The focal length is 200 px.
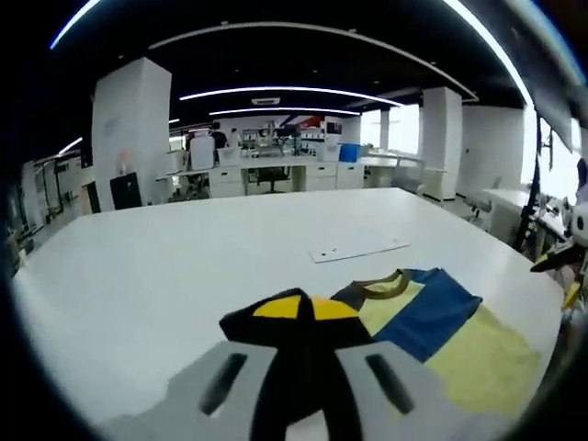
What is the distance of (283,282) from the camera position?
0.382 metres

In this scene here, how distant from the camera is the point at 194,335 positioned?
237 millimetres

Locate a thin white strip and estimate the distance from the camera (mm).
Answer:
[358,249], 498 mm

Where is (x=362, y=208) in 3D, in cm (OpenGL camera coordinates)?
(25.5, 4.0, -80.1)

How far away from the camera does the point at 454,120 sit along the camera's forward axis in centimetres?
292.9

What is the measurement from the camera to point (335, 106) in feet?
19.361

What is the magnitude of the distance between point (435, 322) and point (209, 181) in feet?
7.550

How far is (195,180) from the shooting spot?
2925 millimetres

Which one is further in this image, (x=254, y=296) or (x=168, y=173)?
(x=168, y=173)

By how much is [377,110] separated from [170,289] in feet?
23.695

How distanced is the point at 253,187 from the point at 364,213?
293.7 cm

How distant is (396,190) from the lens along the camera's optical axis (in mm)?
1102

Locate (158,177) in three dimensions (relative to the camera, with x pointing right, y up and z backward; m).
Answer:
(-1.775, 0.487, -1.875)

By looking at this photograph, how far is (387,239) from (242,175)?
2028 millimetres

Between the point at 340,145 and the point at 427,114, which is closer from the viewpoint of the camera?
the point at 340,145

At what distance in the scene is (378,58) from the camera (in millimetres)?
2549

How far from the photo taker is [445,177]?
337.3 cm

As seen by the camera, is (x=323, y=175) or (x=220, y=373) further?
(x=323, y=175)
